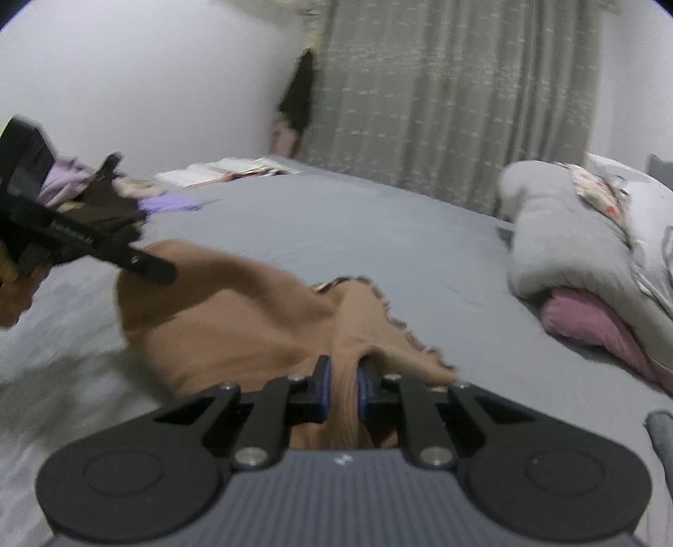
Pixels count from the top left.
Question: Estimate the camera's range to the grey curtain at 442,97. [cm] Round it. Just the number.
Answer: 196

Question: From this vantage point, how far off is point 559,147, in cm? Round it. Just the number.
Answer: 176

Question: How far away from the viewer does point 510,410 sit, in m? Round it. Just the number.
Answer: 0.07

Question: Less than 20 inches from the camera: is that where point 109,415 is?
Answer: Yes

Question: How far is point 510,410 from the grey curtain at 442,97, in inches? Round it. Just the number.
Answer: 99

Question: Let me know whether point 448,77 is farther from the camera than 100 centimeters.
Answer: Yes

